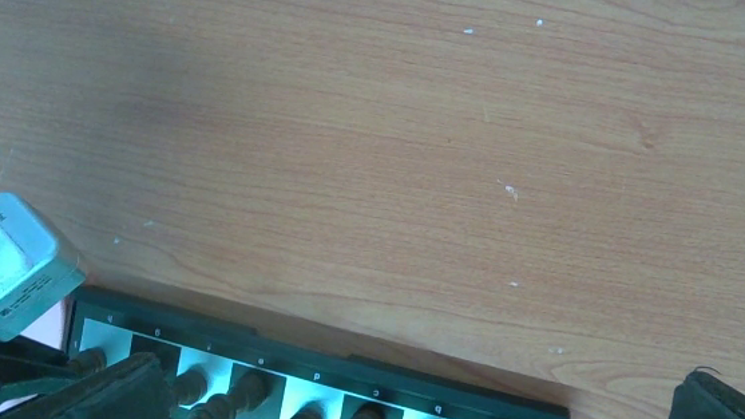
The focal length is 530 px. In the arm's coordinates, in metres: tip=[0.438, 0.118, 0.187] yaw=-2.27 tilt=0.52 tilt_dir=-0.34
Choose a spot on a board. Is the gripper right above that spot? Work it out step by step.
Board: pixel (323, 362)
Where the gripper would land: (494, 287)
Error right in the image ~ -0.085 m
Error up in the image ~ -0.039 m
Image right, in the arm's axes = (cos(yaw), sin(yaw)) = (cos(-2.27), sin(-2.27)) = (-0.644, -0.765)
Image up, in the arm's axes = (-sin(yaw), cos(yaw)) = (0.765, -0.644)
Move = error right * image right + error up * image up = -0.085 * (-0.644, -0.765) + (-0.039) * (0.765, -0.644) = (0.025, 0.090) m
Goal = tip + move = (0.438, 0.118) + (0.025, 0.090) = (0.463, 0.208) m
Length of the move = sqrt(0.025**2 + 0.090**2) = 0.093 m
Lined up (within 0.02 m)? 0.093 >= 0.02, so no
